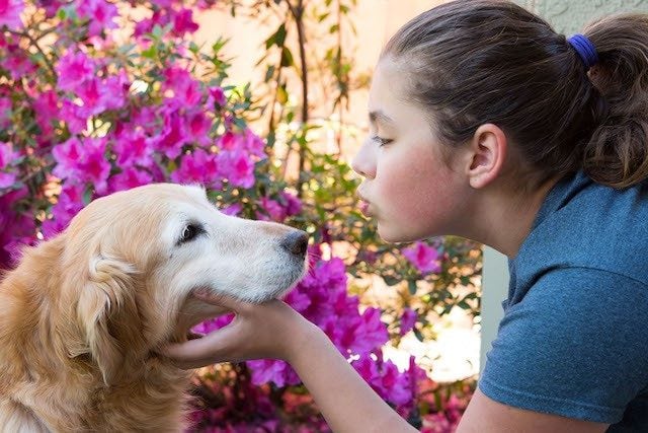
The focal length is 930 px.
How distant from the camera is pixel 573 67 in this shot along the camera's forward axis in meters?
1.96

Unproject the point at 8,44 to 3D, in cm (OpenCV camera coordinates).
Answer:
(-116, -63, 343)

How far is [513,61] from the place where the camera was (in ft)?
6.27

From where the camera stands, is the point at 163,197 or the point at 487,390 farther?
the point at 163,197

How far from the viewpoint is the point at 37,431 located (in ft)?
6.87

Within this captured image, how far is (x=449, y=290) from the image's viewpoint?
12.2ft

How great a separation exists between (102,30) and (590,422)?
2262 millimetres

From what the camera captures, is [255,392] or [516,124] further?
[255,392]

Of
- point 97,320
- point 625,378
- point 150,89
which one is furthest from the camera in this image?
point 150,89

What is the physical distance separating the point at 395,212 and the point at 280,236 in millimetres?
344

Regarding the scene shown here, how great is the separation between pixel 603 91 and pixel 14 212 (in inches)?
83.6

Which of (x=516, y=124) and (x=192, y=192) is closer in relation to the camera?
(x=516, y=124)

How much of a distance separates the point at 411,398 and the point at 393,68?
4.93 feet

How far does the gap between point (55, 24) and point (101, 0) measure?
0.43m

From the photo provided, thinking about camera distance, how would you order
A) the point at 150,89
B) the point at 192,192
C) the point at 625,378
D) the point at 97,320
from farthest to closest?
the point at 150,89
the point at 192,192
the point at 97,320
the point at 625,378

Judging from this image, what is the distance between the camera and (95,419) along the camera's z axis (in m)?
2.14

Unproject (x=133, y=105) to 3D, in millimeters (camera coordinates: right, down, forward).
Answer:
(-638, -369, 3123)

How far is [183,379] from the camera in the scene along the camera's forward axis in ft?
7.58

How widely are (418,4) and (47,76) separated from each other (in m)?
2.44

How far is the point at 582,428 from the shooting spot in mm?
1733

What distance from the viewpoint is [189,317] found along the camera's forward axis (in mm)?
2211

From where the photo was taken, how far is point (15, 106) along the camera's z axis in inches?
133

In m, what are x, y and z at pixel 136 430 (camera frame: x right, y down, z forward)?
(-0.45, 0.51, 2.23)
